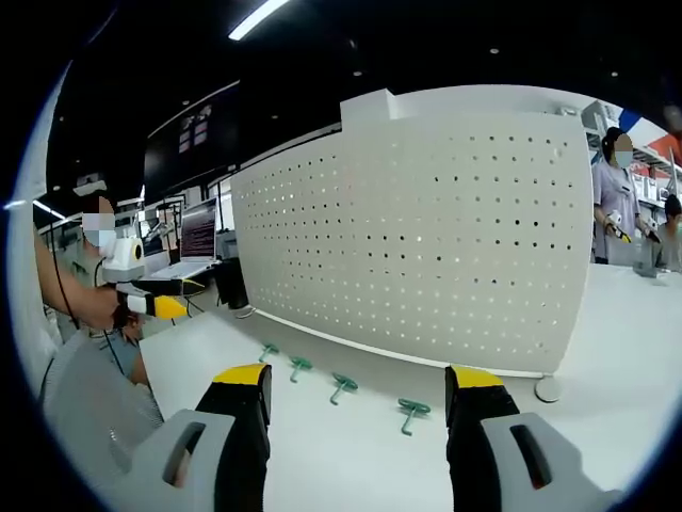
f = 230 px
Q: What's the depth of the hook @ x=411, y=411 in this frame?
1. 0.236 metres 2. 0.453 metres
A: 1.
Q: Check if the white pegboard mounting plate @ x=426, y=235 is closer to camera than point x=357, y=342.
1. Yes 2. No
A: 1.
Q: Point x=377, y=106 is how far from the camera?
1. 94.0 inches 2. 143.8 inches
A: 1.
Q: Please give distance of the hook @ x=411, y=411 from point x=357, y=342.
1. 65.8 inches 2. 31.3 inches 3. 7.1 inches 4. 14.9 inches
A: 3.
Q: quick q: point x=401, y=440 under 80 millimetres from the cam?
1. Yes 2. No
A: 2.
